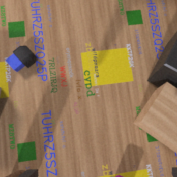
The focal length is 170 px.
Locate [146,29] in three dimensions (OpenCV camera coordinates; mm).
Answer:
(83, -82, 235)

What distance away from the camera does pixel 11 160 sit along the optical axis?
0.676ft

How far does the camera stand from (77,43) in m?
0.237

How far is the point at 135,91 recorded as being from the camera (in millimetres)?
216

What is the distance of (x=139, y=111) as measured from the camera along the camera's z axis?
8.24 inches

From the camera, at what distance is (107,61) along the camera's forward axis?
228 millimetres

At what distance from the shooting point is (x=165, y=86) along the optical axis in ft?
0.570

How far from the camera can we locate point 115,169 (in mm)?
194

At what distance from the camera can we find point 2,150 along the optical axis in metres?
0.210

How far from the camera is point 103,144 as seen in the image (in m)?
0.203
